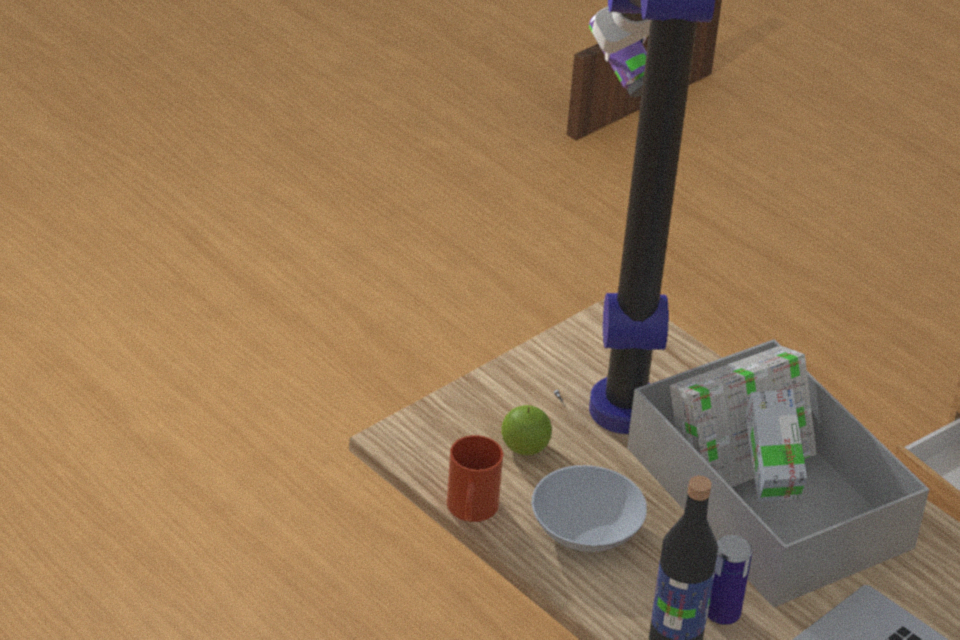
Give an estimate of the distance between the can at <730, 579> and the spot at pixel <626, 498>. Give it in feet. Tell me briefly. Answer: Looks like 0.9 feet.
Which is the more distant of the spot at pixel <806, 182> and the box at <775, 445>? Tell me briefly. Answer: I think the spot at pixel <806, 182>.
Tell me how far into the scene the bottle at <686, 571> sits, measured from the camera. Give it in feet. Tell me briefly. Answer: 10.6 feet from the camera.
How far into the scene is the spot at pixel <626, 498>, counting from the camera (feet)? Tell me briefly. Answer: Looks like 11.6 feet.
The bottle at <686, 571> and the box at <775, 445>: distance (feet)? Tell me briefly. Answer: Approximately 1.0 feet.
